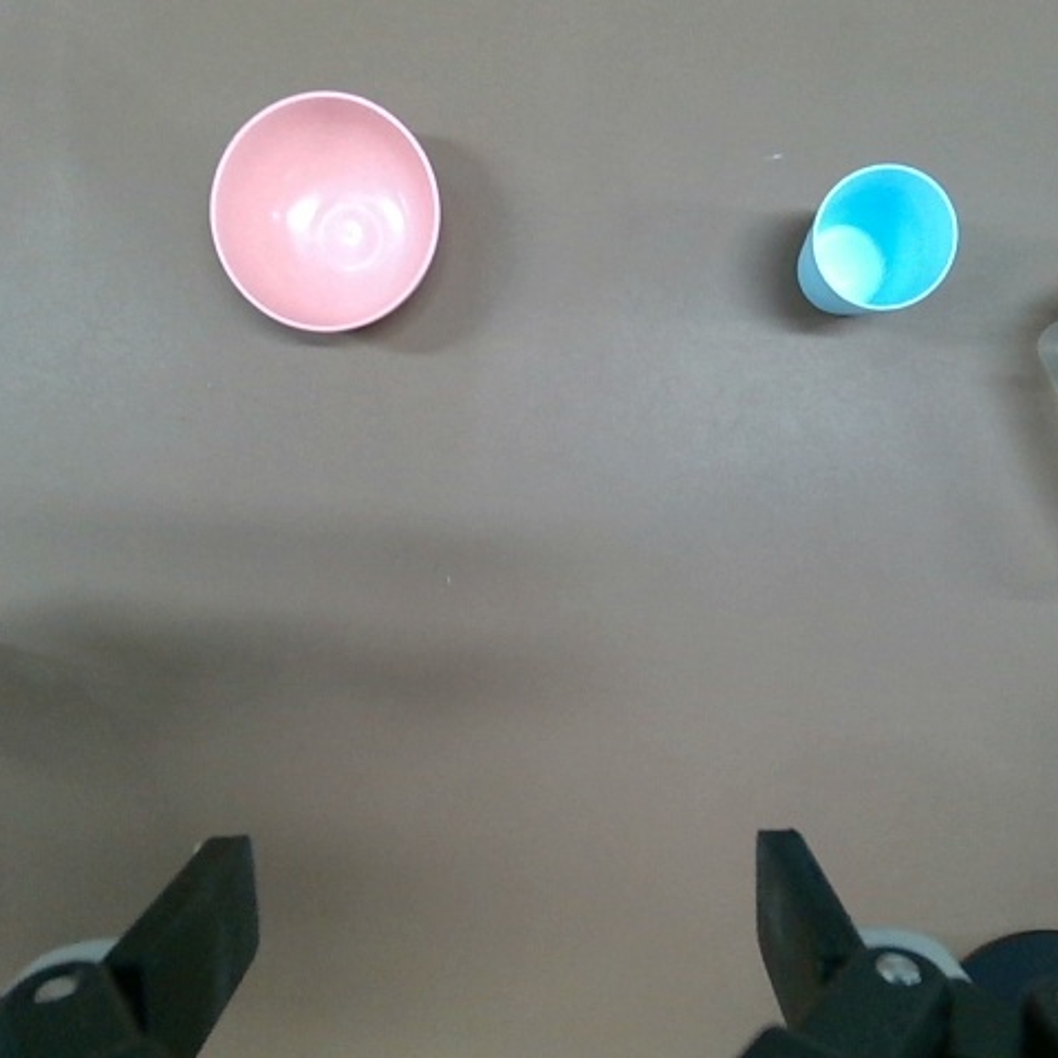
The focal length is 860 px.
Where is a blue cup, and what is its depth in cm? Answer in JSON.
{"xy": [880, 243], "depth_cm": 51.8}
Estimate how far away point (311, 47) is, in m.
0.530
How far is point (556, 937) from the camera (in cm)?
58.0
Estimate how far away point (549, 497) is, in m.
0.550
